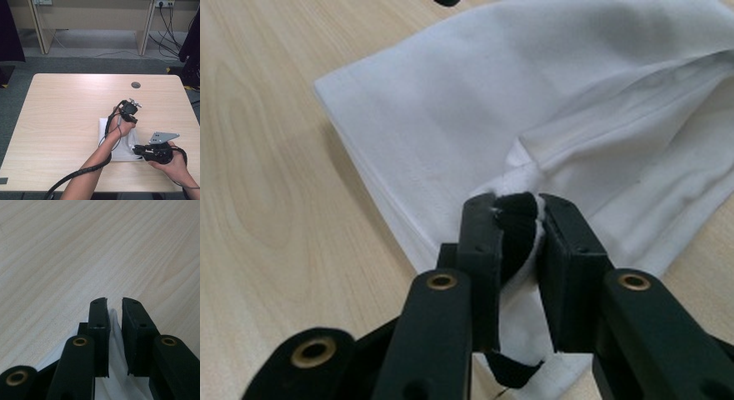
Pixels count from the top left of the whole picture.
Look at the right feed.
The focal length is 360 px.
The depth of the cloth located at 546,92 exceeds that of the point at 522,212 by 88 millimeters.
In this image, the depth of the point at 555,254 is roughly 80 millimeters.
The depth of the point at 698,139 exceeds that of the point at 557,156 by 25 millimeters.
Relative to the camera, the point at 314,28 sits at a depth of 269 millimeters.
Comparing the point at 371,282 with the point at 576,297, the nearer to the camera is the point at 576,297.
